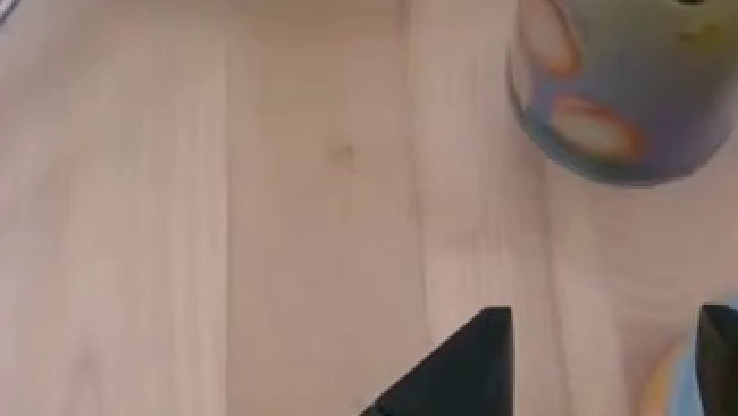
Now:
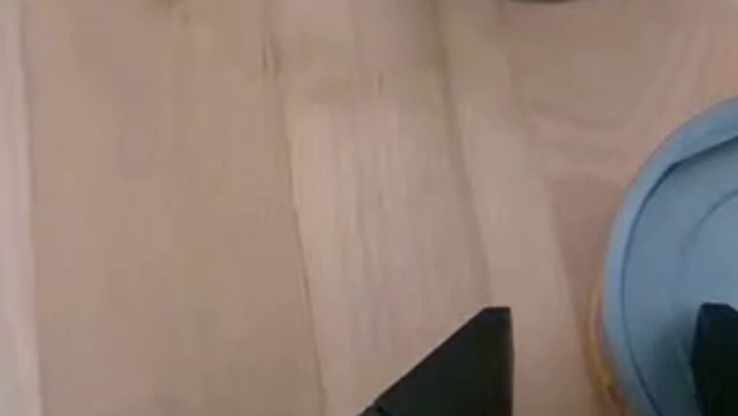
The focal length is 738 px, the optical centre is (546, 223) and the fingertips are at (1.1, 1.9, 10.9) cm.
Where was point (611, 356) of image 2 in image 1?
out of view
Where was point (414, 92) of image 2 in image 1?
[523, 248]
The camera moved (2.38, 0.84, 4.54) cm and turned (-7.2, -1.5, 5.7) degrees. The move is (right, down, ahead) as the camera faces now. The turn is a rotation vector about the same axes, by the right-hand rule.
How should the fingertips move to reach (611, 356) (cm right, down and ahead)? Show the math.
Same point in image 1: out of view, so can't triangulate
Estimated depth ≈ 10.3 cm
Right of the camera = (x - centre x) × depth / focal length = (611 - 546) × 10.3 / 738 = 0.9 cm
Down from the camera = (y - centre y) × depth / focal length = (356 - 223) × 10.3 / 738 = 1.9 cm
Offset = (right, down, depth) - fingertips = (0.9, 1.9, 10.3) - (1.1, 1.9, 10.9) = (-0.2, 0.0, -0.6) cm
Between the fingers? yes
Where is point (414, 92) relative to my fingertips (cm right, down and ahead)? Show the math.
Same point in image 1: (523, 248)
Lens distortion: small
Without the rotation = (523, 248) rotated by (7.2, 1.5, -5.7) degrees = (540, 156)
Disparity in x = 540 - 414 = 126 px
Pixels from centre = 540 - 546 = -6 px
Depth = (focal length × move right - pixels from centre × move ahead) / disparity = (738 × 2.38 - (-6) × 4.54) / 126 = (1756.44 - (-27.24)) / 126 = 1783.68 / 126 = 14.2 cm
Right of the camera = (x - centre x) × depth / focal length = (414 - 546) × 14.2 / 738 = -2.5 cm
Down from the camera = (y - centre y) × depth / focal length = (92 - 223) × 14.2 / 738 = -2.5 cm
Offset = (right, down, depth) - fingertips = (-2.5, -2.5, 14.2) - (1.1, 1.9, 10.9) = (-3.6, -4.4, 3.3) cm
Between the fingers? no
